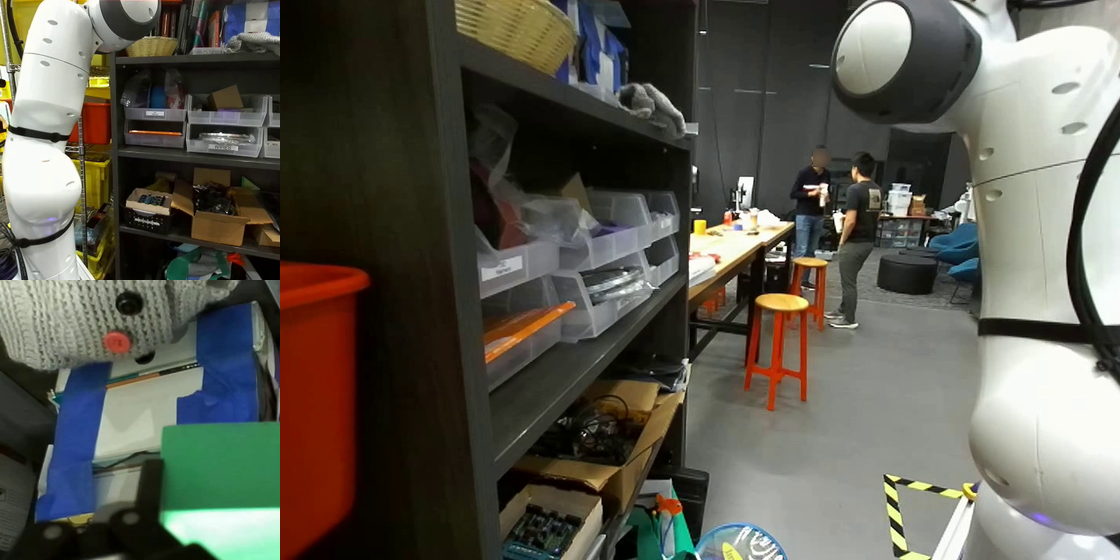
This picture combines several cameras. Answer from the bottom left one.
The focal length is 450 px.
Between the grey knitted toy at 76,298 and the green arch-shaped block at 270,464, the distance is 205mm.
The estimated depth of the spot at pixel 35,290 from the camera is 324mm.
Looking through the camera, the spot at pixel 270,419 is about 324mm away.
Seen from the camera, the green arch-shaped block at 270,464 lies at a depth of 144mm.
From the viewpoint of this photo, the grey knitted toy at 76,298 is 305mm away.
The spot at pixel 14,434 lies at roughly 582mm from the camera.
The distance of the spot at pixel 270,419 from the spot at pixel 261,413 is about 14mm.
